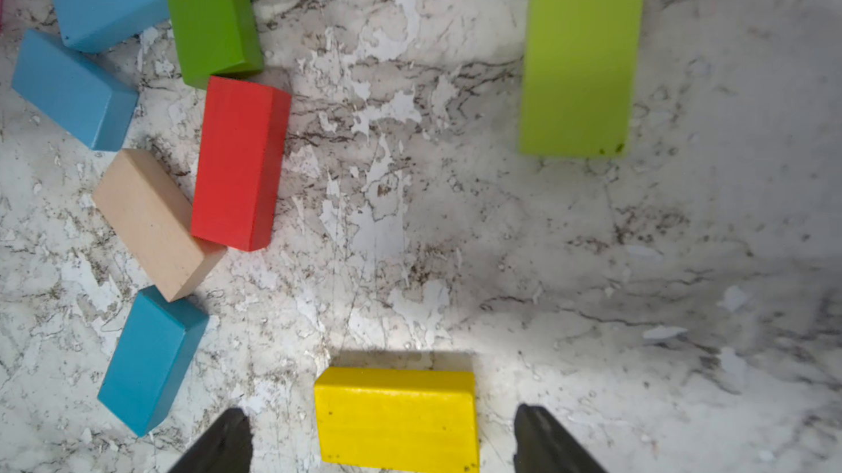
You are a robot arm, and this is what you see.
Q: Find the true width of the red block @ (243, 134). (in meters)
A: roughly 0.032 meters
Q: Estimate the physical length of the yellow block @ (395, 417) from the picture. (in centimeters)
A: roughly 6.0 centimeters
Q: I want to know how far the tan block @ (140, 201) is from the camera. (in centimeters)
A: roughly 16.4 centimeters
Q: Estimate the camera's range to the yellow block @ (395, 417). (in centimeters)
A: roughly 14.1 centimeters
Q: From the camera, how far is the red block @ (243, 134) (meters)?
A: roughly 0.147 meters
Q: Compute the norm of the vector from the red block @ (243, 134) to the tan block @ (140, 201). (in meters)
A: roughly 0.058 meters
